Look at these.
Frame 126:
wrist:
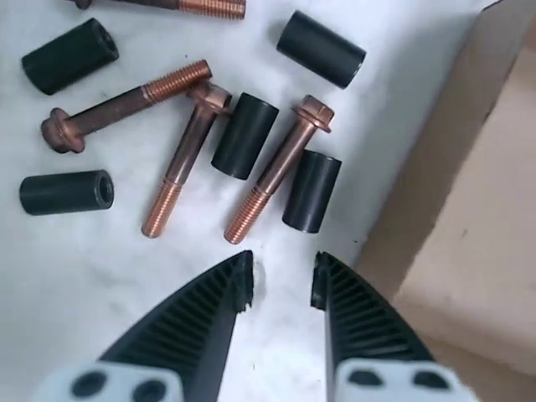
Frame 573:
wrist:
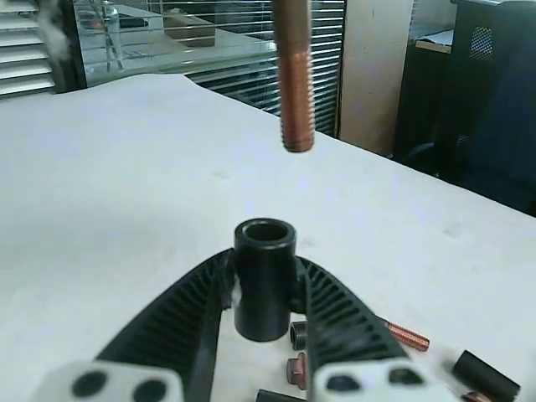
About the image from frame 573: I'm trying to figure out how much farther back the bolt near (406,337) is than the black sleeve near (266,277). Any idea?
approx. 5.1 in
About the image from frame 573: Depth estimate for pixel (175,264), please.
approx. 11.6 in
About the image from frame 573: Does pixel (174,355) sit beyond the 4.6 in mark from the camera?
nope
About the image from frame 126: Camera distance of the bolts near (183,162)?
approx. 6.4 in
